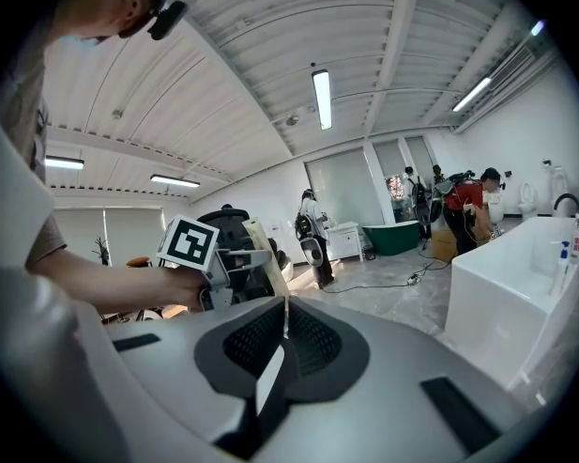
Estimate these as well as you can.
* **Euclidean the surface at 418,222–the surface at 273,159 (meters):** 3.66
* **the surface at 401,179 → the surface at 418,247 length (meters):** 1.74
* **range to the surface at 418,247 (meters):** 2.33
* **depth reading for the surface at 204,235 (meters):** 0.19
